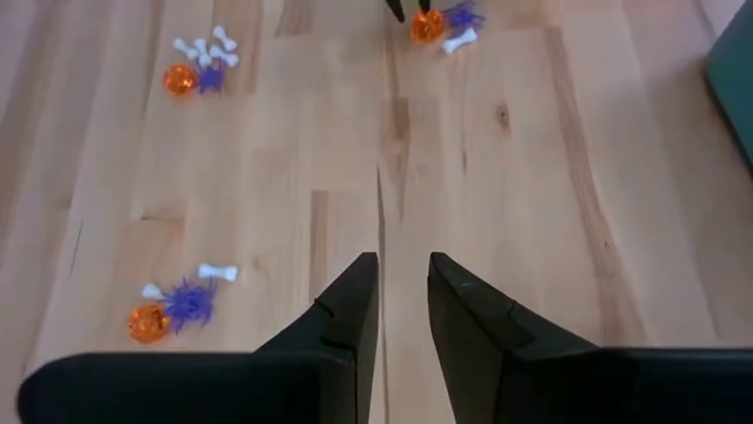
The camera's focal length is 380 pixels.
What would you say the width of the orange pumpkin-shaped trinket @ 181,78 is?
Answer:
around 0.024 meters
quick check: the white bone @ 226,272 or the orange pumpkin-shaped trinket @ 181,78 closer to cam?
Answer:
the white bone
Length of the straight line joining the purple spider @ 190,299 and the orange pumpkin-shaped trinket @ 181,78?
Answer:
around 0.165 meters
